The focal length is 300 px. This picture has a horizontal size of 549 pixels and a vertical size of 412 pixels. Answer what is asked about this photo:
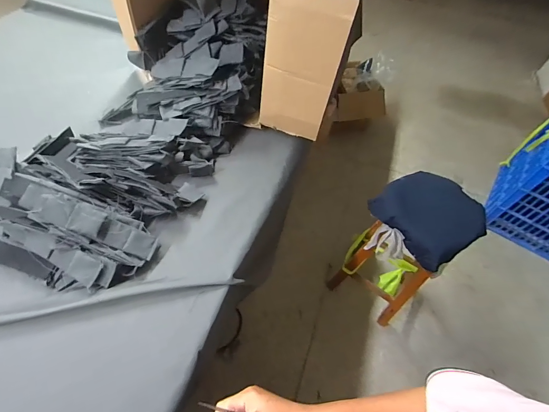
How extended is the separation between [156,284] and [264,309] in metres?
0.915

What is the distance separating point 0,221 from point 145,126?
0.360 m

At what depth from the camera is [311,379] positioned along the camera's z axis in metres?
1.177

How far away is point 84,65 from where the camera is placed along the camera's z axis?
1096 mm

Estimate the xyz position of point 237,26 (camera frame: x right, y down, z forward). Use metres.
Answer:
(-0.096, -0.449, 0.757)

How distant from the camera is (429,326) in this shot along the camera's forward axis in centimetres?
138.7

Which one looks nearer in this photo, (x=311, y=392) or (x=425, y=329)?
(x=311, y=392)

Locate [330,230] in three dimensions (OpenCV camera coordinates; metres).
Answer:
(0.292, 0.132, 1.598)

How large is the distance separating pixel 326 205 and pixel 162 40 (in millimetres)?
1166

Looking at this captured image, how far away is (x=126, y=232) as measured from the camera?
0.513 metres

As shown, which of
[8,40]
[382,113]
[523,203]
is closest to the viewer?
[8,40]

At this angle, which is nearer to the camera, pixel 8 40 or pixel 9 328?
pixel 9 328

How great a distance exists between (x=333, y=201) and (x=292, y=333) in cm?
74.8

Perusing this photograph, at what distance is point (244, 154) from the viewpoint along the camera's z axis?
0.759 meters

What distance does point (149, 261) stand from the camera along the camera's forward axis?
1.732 ft

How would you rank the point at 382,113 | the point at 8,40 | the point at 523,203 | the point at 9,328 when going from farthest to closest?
the point at 382,113, the point at 523,203, the point at 8,40, the point at 9,328

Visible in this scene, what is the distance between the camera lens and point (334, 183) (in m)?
1.754

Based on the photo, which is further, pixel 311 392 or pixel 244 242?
pixel 311 392

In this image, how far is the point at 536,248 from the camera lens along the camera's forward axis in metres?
1.563

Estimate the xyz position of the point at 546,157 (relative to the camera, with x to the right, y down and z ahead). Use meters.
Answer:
(1.205, -0.210, 1.448)

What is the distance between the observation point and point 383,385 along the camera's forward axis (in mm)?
1143

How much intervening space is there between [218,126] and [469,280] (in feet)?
4.567

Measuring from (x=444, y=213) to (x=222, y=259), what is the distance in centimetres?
75.6
